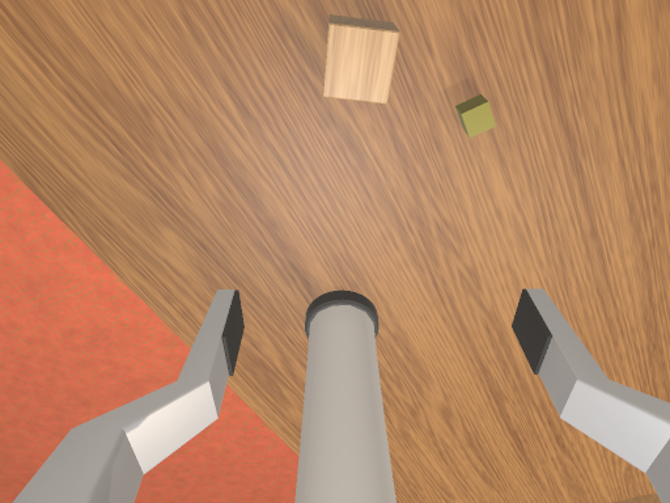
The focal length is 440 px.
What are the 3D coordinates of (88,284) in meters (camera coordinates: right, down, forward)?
(-0.941, 0.127, 1.694)

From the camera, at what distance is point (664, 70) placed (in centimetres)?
38.8

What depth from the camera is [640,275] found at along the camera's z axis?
1.684 feet

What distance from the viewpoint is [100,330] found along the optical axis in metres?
1.829

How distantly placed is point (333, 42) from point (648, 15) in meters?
0.264

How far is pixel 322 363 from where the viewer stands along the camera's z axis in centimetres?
44.3

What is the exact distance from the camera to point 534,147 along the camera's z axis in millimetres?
427

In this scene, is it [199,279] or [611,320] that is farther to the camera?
[611,320]

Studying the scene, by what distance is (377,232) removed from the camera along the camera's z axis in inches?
18.98

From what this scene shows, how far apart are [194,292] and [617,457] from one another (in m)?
0.713

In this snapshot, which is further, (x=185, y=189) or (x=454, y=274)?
(x=454, y=274)

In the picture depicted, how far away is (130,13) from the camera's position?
36.5cm

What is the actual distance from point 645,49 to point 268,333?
484 mm

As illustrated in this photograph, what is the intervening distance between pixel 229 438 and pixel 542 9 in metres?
2.309

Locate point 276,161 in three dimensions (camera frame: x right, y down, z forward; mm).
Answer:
(-57, -88, 437)

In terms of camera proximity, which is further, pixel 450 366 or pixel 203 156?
pixel 450 366

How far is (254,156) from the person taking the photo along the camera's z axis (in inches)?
17.08
